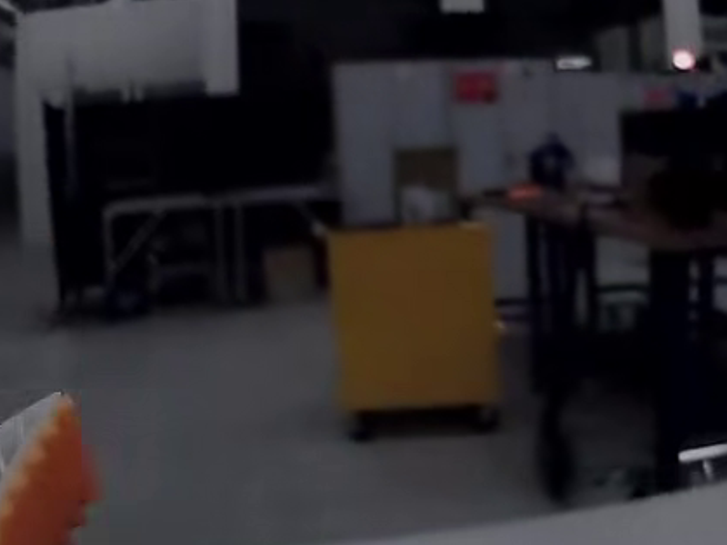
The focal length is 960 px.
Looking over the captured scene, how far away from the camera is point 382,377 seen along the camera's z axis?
3.785m

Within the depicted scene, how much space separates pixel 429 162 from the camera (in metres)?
3.658

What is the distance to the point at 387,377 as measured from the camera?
3788 mm

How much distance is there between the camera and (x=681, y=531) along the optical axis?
44.39 inches
